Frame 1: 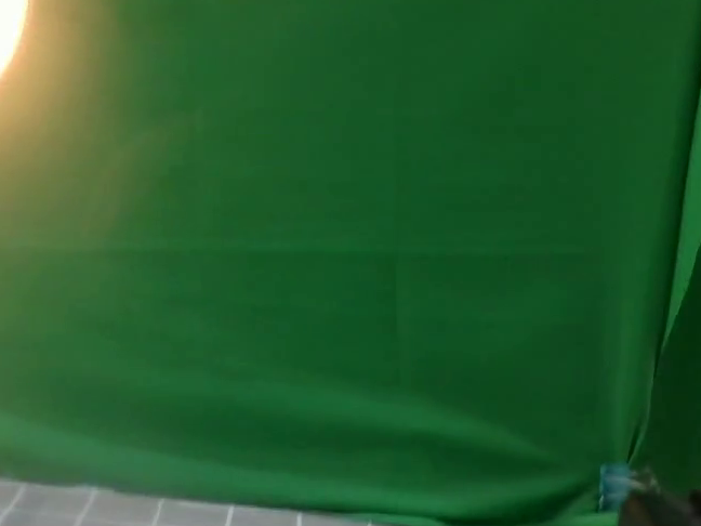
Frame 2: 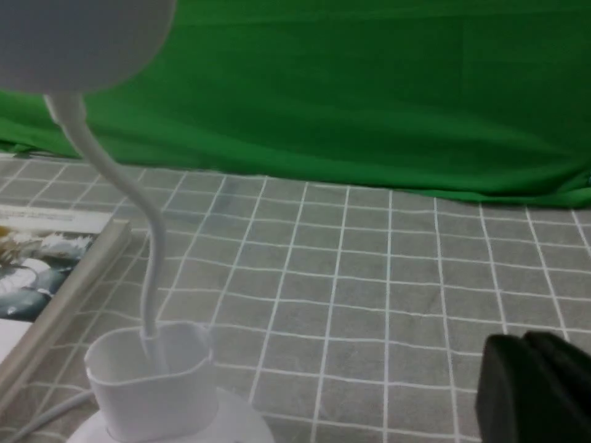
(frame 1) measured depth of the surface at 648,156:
62.4 centimetres
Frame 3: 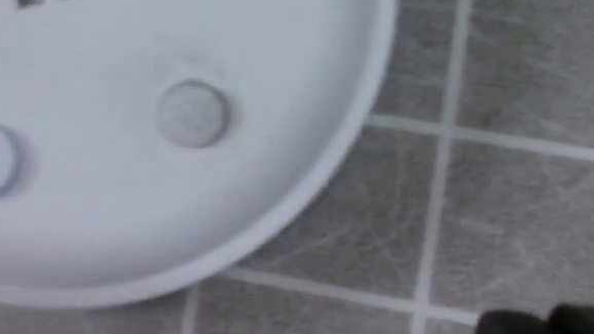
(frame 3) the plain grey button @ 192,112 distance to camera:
17.0 centimetres
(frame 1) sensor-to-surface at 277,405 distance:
65.9 centimetres
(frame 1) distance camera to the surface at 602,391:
65.7 centimetres
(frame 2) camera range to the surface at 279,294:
48.1 centimetres
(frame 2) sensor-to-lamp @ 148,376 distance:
34.1 centimetres
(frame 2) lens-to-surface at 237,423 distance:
34.9 centimetres
